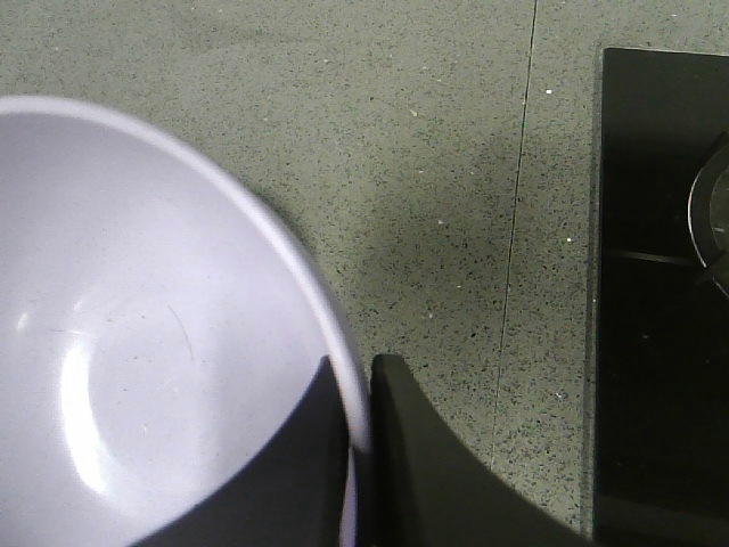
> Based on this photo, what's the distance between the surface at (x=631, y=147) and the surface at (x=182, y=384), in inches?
15.7 in.
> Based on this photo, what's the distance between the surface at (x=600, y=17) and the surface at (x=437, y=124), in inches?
7.3 in.
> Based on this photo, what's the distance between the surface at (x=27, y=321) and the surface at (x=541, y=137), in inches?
15.6 in.
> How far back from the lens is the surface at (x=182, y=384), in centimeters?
15.5 cm.
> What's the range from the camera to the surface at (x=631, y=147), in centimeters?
44.0 cm.
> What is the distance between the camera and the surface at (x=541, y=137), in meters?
0.458 m.
